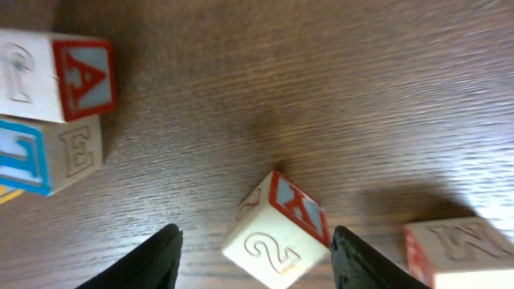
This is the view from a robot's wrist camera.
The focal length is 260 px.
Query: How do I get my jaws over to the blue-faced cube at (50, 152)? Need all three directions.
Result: Left 81 mm, then up 25 mm, then forward 20 mm
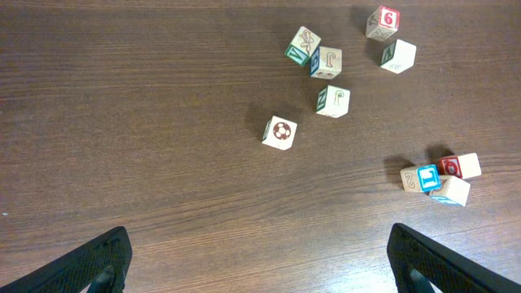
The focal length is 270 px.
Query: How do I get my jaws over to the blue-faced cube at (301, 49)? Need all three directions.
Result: Right 50 mm, then up 37 mm, then forward 275 mm
